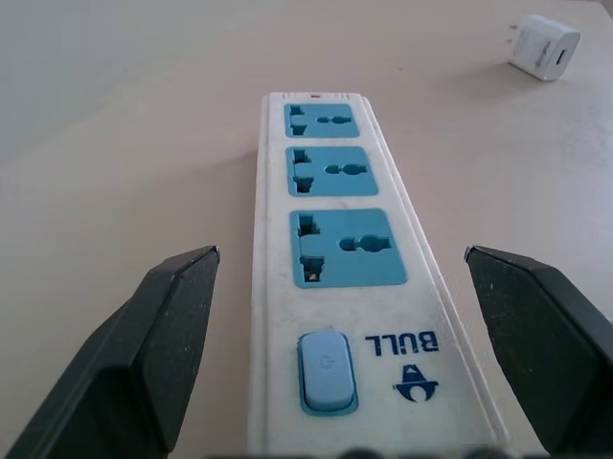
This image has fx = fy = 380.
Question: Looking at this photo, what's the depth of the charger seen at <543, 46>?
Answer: About 11.1 in.

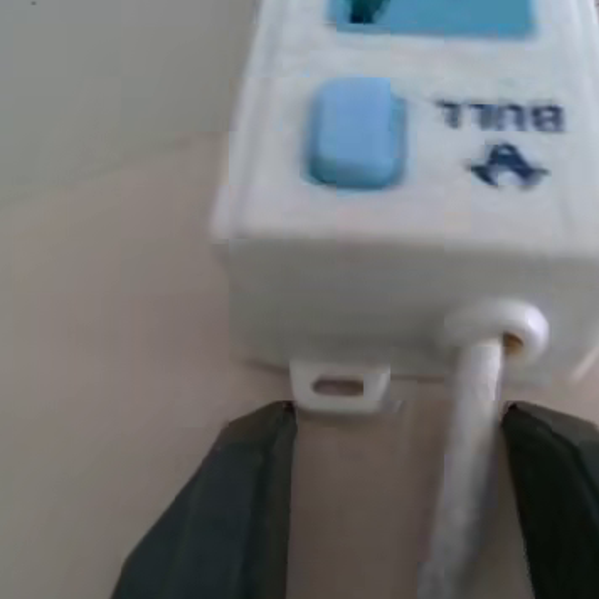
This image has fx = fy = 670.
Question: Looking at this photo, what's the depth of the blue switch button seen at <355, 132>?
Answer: About 3.4 in.

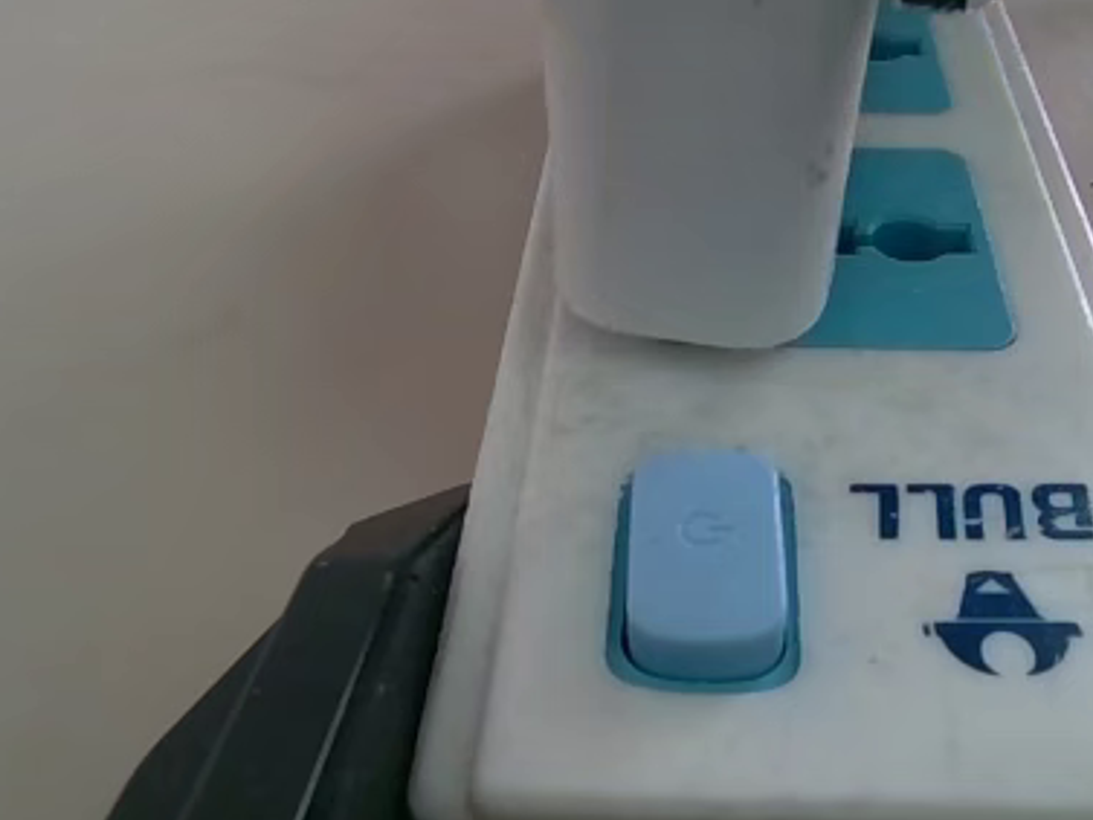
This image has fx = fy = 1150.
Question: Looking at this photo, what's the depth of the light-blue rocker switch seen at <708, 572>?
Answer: About 3.2 in.

